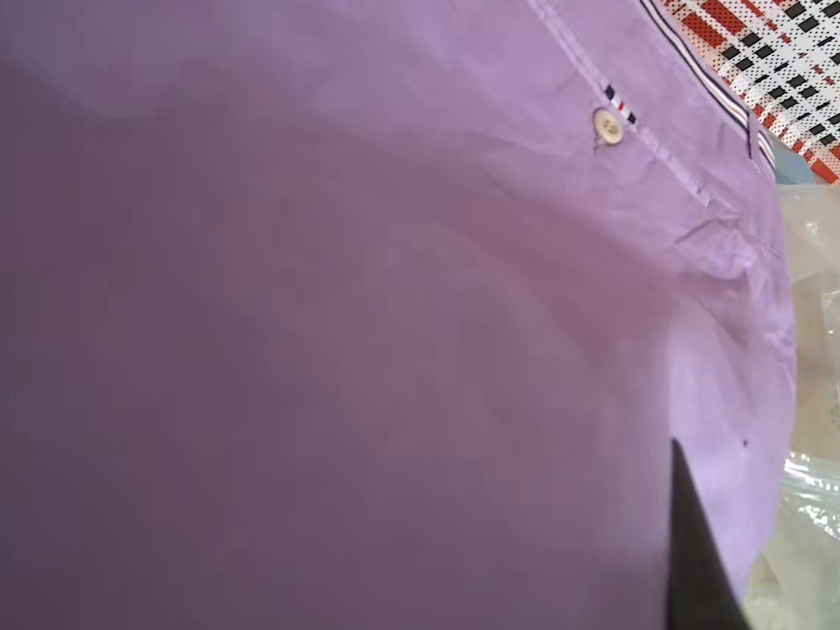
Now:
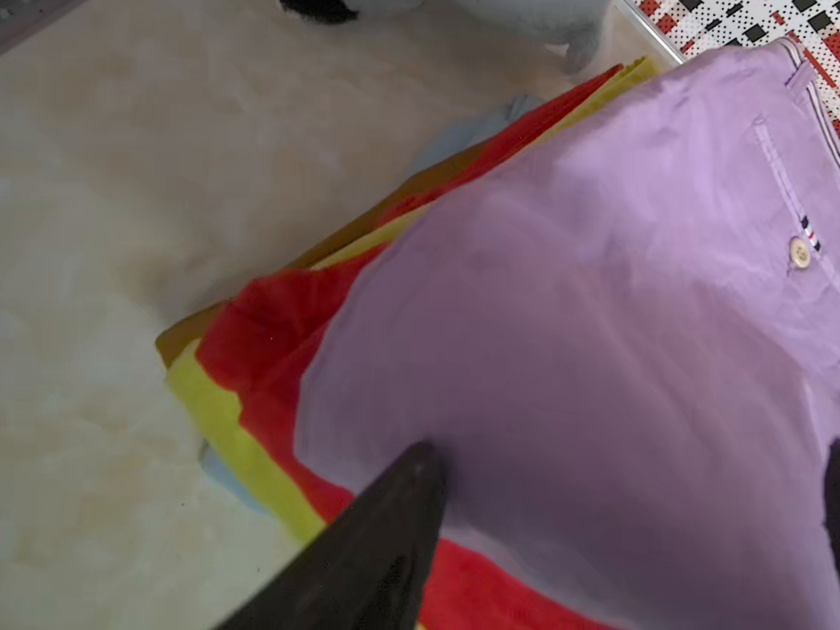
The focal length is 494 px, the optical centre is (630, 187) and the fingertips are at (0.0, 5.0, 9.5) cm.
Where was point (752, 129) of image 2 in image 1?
out of view
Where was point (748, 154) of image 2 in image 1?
[505, 8]
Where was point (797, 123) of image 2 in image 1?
out of view
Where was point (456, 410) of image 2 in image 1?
out of view
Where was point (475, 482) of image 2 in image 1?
out of view
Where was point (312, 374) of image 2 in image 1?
out of view
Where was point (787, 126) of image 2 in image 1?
out of view
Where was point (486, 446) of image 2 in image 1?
out of view
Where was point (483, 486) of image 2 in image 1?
out of view
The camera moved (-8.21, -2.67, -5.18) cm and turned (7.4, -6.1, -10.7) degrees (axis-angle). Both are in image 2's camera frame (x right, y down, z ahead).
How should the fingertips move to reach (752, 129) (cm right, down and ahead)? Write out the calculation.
In image 1: out of view, so can't triangulate
Depth by eye ≈ 25.9 cm
Right of the camera ≈ 6.4 cm
Down from the camera ≈ -2.8 cm
From the fingertips = (right, down, depth) − fingertips = (6.4, -2.8, 25.9) − (0.0, 5.0, 9.5) = (6.4, -7.8, 16.4) cm
Is that point where the fingertips would close? no
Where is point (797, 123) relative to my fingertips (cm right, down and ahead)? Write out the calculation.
In image 1: out of view, so can't triangulate
Depth by eye ≈ 29.6 cm
Right of the camera ≈ 10.0 cm
Down from the camera ≈ -3.6 cm
From the fingertips = (right, down, depth) − fingertips = (10.0, -3.6, 29.6) − (0.0, 5.0, 9.5) = (10.0, -8.6, 20.1) cm
Is that point where the fingertips would close? no
